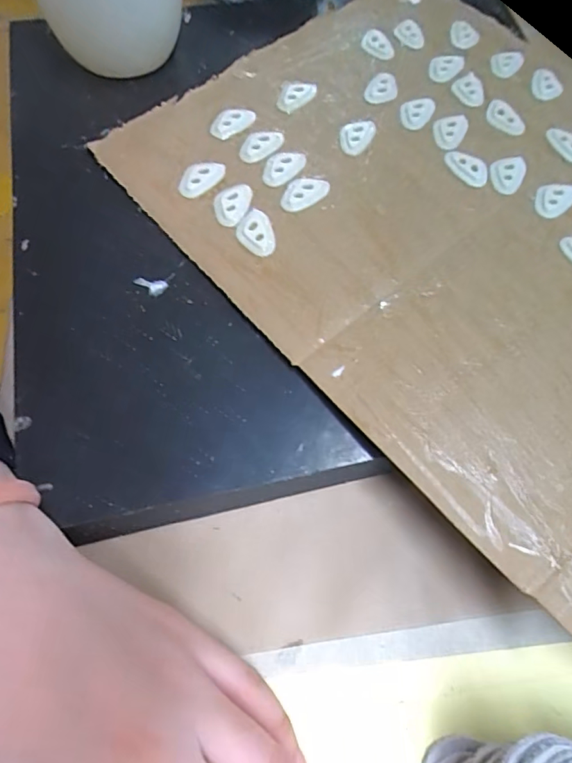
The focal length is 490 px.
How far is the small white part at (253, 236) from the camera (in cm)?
23.0
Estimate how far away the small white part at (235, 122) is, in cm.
25.6
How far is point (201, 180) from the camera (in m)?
0.241
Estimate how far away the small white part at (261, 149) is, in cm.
25.0
